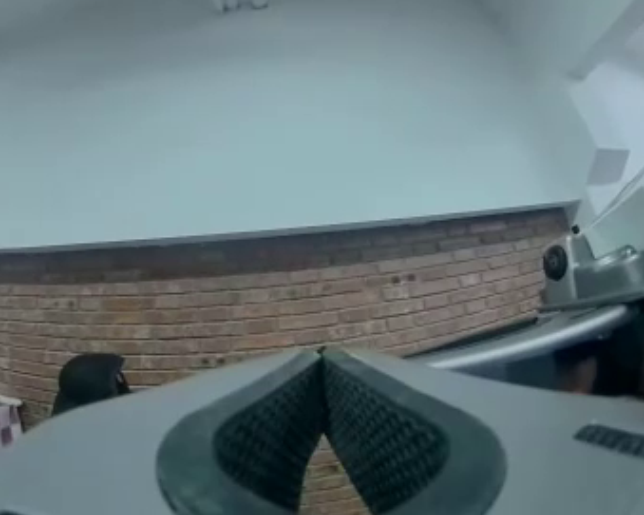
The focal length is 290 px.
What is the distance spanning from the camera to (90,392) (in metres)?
0.761

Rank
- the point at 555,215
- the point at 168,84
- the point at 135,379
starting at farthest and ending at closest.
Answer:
the point at 555,215 > the point at 168,84 > the point at 135,379

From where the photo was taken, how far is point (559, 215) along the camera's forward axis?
1380mm

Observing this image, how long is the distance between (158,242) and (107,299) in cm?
35.9

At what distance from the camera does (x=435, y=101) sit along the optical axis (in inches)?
49.28

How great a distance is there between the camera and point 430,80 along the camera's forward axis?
1.277 meters

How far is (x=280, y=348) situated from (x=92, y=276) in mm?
866

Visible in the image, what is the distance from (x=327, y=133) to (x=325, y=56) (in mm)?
500

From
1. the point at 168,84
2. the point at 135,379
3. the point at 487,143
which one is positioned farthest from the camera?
the point at 487,143

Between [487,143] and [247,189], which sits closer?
[247,189]

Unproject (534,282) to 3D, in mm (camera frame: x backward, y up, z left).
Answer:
(-1281, -158, -1071)

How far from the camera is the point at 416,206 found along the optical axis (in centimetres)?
113.1

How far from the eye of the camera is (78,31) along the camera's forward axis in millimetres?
1102

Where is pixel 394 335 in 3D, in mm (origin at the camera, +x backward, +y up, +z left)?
(-1164, -324, -294)

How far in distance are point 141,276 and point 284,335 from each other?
2.087ft

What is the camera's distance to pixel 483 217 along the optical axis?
1314mm

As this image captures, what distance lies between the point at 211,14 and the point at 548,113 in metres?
2.087

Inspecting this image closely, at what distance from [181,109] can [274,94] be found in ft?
1.425

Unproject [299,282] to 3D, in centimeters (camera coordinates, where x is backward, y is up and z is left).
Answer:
(-115.9, -10.1, 9.1)

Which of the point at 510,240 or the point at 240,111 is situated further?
the point at 510,240

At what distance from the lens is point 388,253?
4.019ft

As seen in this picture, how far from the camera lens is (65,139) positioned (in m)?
0.998
